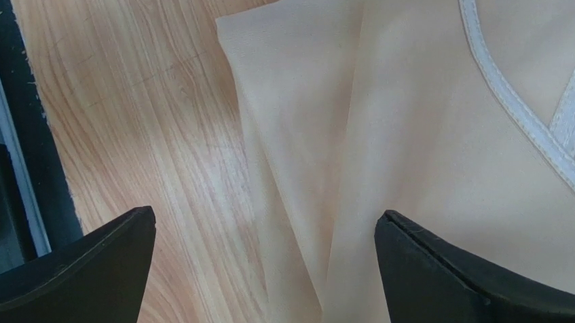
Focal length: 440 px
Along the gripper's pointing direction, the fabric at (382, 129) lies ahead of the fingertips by 48mm.
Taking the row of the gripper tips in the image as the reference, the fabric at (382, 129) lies above it.
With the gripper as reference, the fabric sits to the right.
